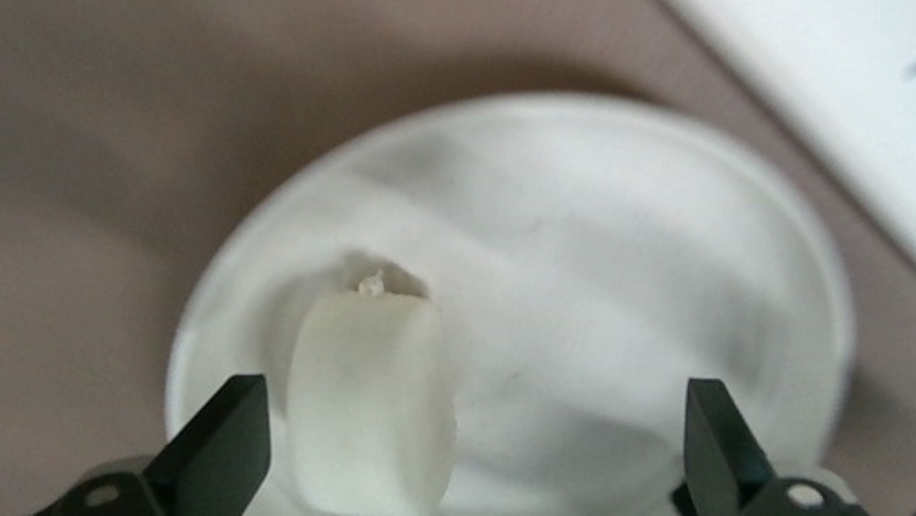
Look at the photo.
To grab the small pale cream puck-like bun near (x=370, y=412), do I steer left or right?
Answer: Horizontally, the small pale cream puck-like bun near (x=370, y=412) is offset from the gripper to the left.
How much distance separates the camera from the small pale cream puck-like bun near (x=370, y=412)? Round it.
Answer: Seen from the camera, the small pale cream puck-like bun near (x=370, y=412) lies at a depth of 7 inches.
